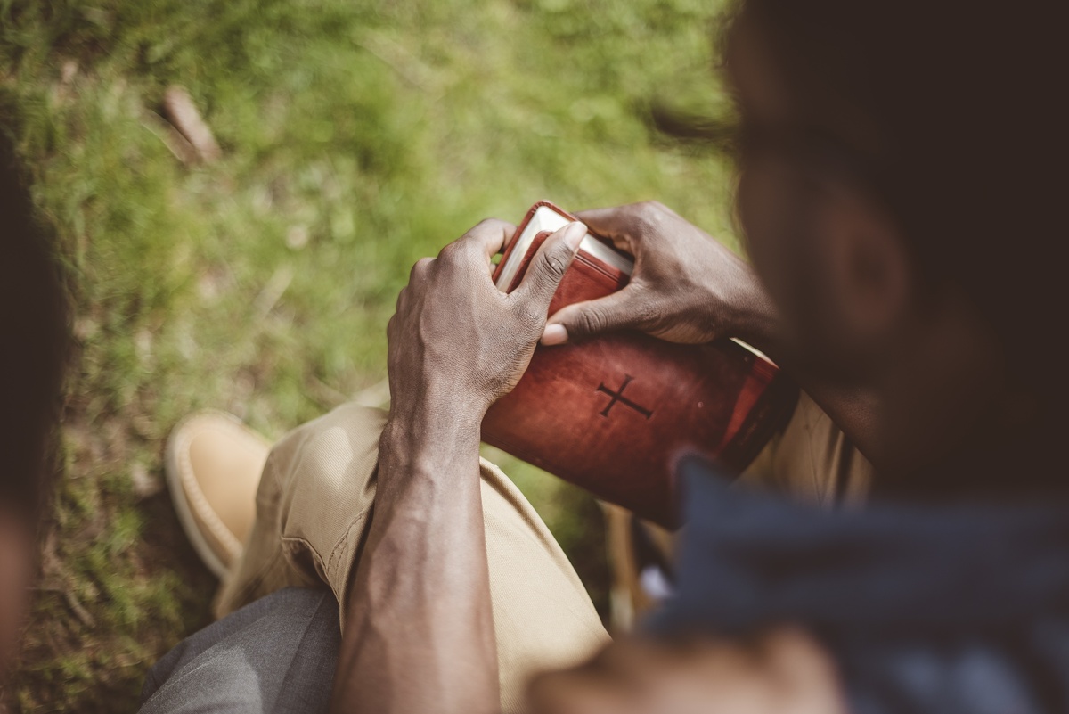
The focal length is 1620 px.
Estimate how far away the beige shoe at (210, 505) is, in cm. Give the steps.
Opposite edges: (235, 416), (204, 562)
Actual span parallel to the image plane ≈ 10.4 cm
Apparent span = √((235 − 204)² + (562 − 416)²) = 149 px
Distance = focal length × actual span ÷ apparent span = 1620 × 10.4 ÷ 149 = 113.1 cm
